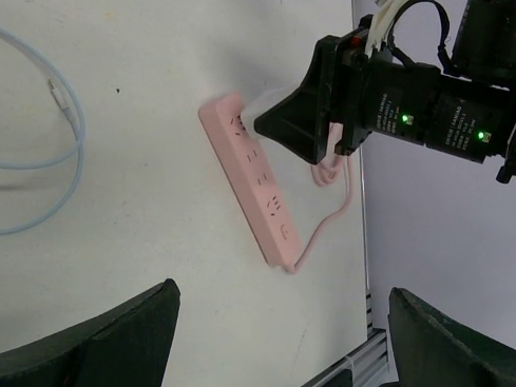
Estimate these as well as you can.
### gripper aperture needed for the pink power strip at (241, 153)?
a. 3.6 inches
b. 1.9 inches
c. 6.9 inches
b.

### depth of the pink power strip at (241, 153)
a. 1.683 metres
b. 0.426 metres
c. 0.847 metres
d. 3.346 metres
b.

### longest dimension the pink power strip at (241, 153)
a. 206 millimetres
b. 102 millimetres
a.

